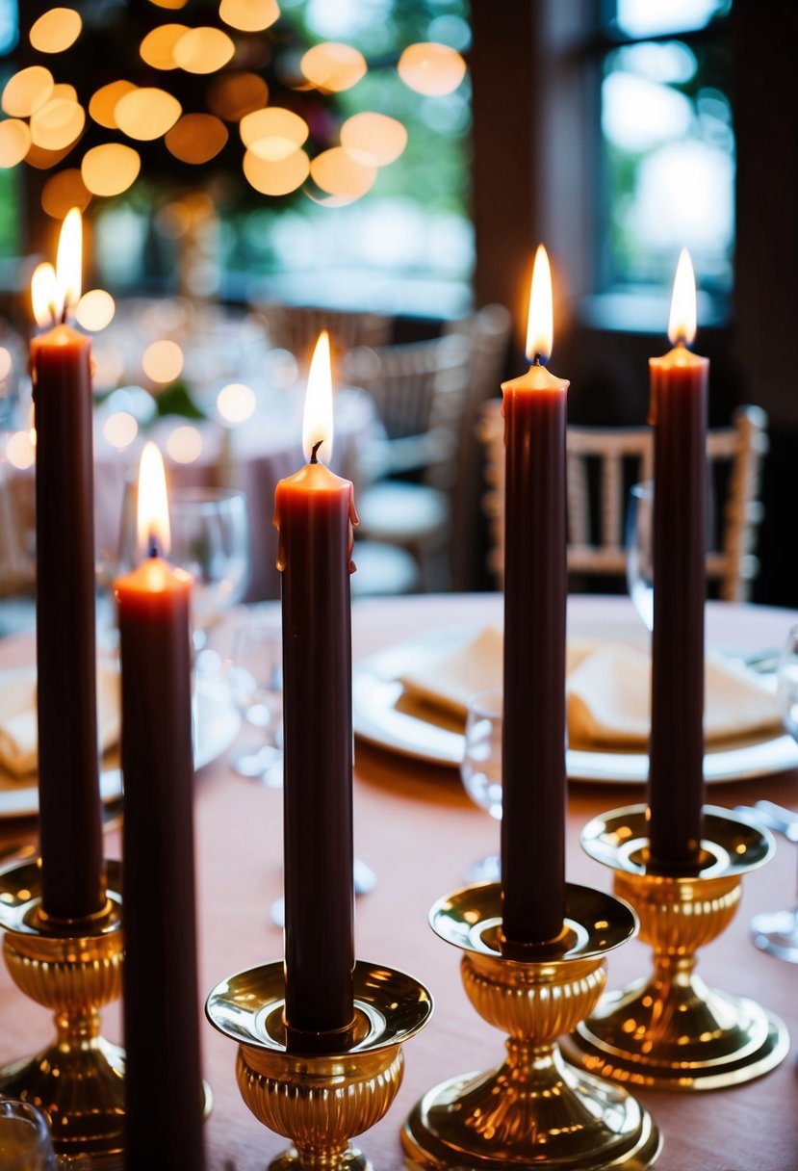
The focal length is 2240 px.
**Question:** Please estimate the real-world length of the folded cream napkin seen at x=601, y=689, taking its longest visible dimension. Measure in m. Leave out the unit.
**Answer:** 0.23

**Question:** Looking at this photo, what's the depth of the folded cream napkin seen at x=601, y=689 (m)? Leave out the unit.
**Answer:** 1.40

